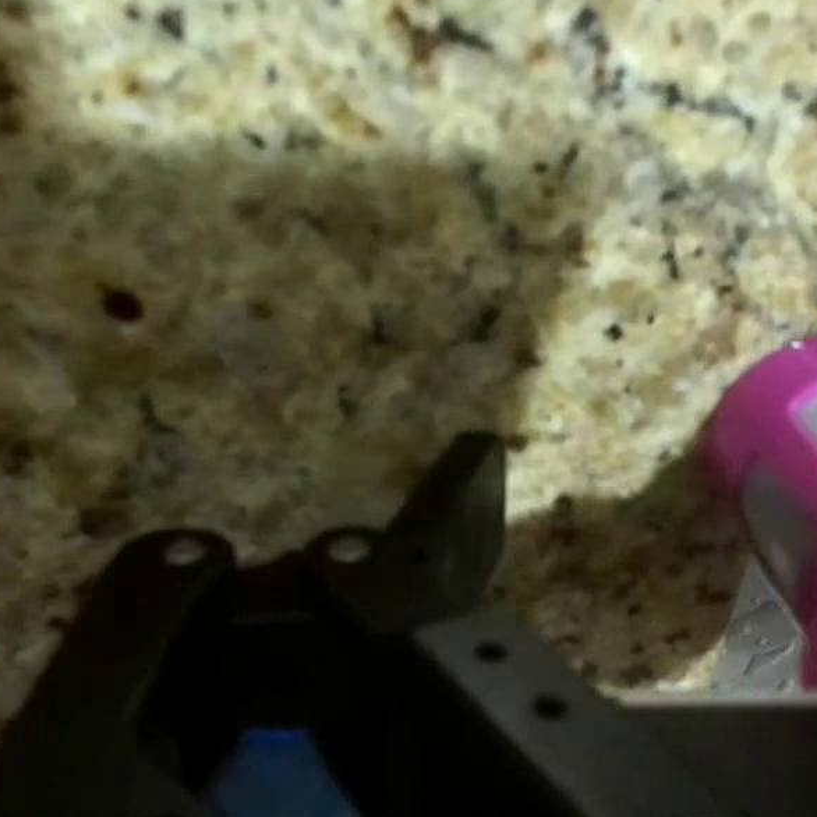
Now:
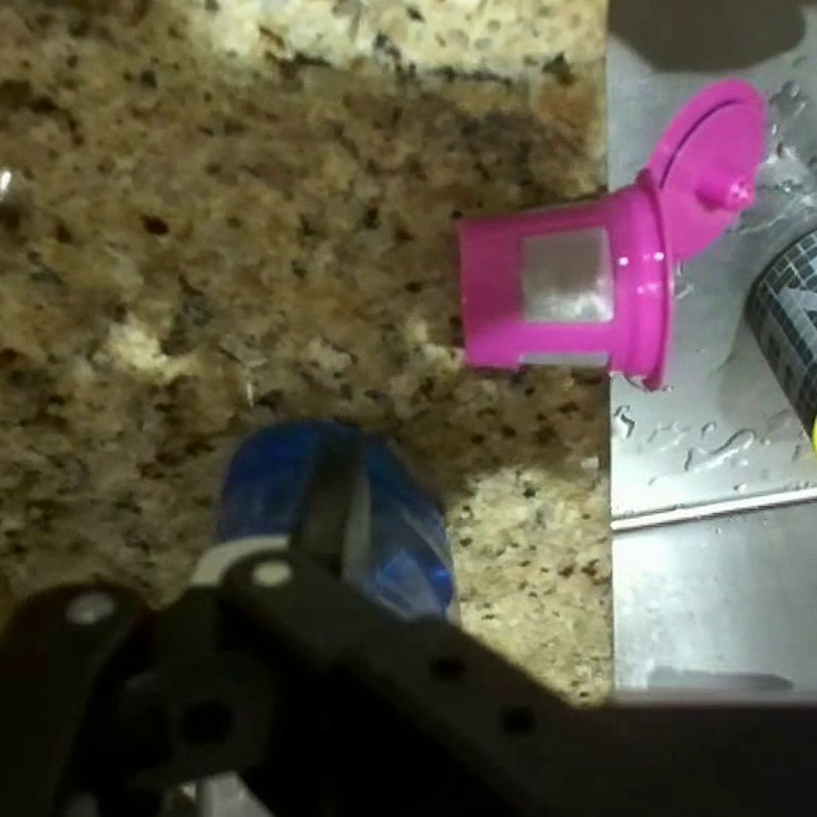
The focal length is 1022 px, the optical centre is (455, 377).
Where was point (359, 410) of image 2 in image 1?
hidden
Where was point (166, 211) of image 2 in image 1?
[147, 278]
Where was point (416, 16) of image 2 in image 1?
out of view
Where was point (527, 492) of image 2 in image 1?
hidden
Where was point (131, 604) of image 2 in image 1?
on the gripper
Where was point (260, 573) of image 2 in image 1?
on the gripper
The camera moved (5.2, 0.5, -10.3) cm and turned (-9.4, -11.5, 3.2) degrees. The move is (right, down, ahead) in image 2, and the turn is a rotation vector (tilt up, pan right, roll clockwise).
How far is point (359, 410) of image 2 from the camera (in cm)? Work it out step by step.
In image 1: hidden, so can't triangulate
Depth ≈ 28.7 cm
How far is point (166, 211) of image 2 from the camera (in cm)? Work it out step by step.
In image 1: (147, 278)
Lens distortion: small
With the camera's turn undone = (147, 278) rotated by (9.4, 11.5, -3.2) degrees = (346, 123)
Disparity in x = 346 − 166 = 180 px
Pixels from centre = 346 − 455 = -109 px
Depth = (focal length × move right − pixels from centre × move ahead) ÷ disparity = (1022 × 5.2 − (-109) × (-10.3)) ÷ 180 = (5314.4 − 1122.7) ÷ 180 = 4191.7 ÷ 180 = 23.3 cm
